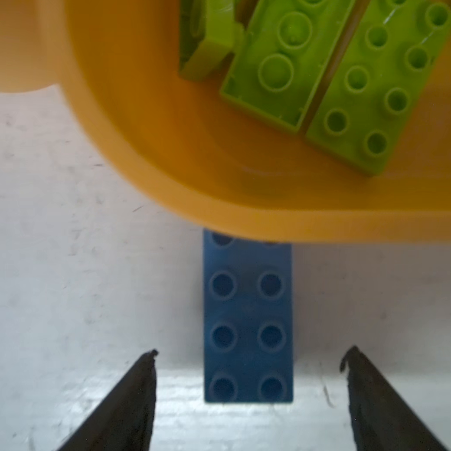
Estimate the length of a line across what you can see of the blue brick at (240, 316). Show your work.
True size ~ 3.1 cm
Opposite edges: (203, 317), (292, 316)
Apparent size = sqrt((292 - 203)**2 + (317 - 316)**2) = 89 px
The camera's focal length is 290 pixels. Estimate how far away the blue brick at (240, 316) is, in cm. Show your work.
Distance = focal length * true size / apparent size = 290 * 3.1 / 89 = 10.1 cm
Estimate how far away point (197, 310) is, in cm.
12.2
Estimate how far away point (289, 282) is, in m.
0.10
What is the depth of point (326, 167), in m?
0.12
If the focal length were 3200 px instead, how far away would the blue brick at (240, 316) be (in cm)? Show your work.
Distance = focal length * true size / apparent size = 3200 * 3.1 / 89 = 111.5 cm
